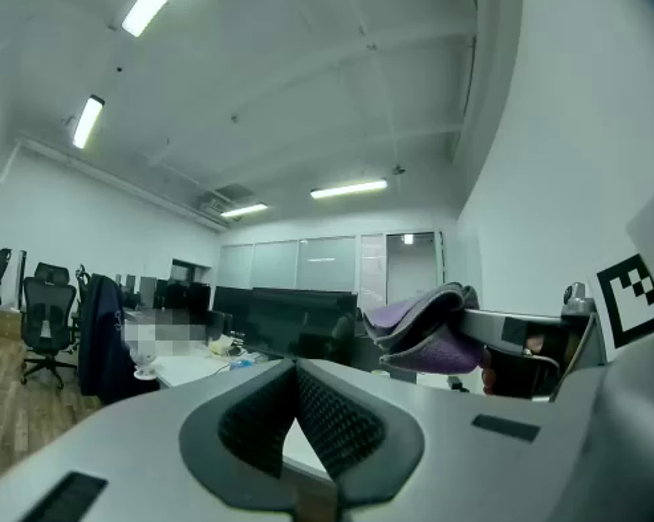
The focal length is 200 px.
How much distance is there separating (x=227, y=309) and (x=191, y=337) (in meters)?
0.454

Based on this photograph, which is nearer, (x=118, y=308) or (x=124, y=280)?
(x=118, y=308)

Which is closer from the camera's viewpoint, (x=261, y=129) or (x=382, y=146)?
(x=261, y=129)

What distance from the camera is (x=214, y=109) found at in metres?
2.220

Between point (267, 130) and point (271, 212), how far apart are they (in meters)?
2.246

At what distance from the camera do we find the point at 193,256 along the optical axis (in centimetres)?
460.7

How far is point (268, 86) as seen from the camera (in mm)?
2053

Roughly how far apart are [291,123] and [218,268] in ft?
13.819

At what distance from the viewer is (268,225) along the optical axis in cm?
477.4

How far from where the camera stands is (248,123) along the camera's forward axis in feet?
8.592

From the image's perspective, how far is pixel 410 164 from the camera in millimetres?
3817

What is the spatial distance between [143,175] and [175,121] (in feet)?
6.117

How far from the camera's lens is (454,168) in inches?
137.86

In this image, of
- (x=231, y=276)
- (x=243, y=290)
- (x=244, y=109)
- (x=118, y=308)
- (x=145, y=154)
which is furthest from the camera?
(x=231, y=276)

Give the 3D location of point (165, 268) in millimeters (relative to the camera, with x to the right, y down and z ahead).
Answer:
(-3812, 169, 3854)

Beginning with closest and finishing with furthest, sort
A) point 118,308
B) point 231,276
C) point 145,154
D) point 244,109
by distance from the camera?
point 118,308
point 244,109
point 145,154
point 231,276

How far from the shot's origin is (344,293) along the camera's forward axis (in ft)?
3.392

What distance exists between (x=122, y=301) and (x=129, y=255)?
11.835 ft

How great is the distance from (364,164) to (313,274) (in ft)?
7.955

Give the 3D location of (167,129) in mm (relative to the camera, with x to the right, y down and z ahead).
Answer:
(-2503, -2205, 2309)

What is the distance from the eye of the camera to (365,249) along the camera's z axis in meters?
3.859

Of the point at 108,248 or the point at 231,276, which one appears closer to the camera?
the point at 108,248

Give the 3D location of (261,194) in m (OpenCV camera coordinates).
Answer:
(-1.651, -1.757, 4.883)
